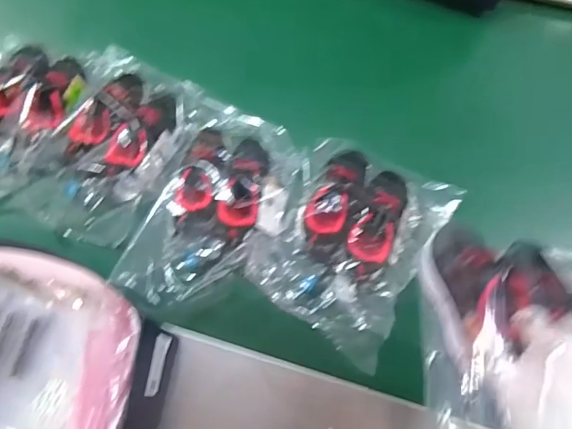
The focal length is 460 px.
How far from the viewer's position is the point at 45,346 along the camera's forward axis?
0.55 meters

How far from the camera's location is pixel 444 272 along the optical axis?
45.8 cm

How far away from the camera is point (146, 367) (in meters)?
0.50

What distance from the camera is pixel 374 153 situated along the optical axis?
1.07m

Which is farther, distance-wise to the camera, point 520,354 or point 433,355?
point 433,355

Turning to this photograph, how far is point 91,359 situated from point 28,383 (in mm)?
137

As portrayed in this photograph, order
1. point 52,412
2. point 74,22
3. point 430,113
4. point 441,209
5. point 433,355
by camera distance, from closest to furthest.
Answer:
point 433,355, point 52,412, point 441,209, point 74,22, point 430,113

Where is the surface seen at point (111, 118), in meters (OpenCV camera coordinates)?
(-0.254, -0.140, 0.671)

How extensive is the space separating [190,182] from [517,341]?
1.438 feet

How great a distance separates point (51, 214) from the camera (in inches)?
27.02

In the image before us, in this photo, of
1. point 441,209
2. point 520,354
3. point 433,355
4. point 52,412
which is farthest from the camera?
point 441,209

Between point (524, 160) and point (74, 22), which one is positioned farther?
point (524, 160)

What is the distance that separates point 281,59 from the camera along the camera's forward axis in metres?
0.98

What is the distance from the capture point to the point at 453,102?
3.234 feet

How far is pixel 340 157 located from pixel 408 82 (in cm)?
38.9

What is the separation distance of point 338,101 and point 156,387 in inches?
27.97

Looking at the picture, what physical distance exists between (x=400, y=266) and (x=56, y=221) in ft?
1.65

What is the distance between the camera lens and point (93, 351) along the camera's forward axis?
1.531ft

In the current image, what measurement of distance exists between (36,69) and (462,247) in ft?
2.13

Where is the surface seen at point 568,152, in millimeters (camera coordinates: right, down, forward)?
(629, -139, 1023)

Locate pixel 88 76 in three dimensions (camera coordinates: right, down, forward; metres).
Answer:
(-0.322, -0.225, 0.751)

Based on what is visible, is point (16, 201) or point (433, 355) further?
point (16, 201)

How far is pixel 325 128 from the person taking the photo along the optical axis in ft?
3.44
